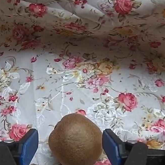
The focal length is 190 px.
grip width for the brown kiwi seen at (75, 142): 5.3 cm
distance camera to the brown kiwi seen at (75, 142): 16.4 cm
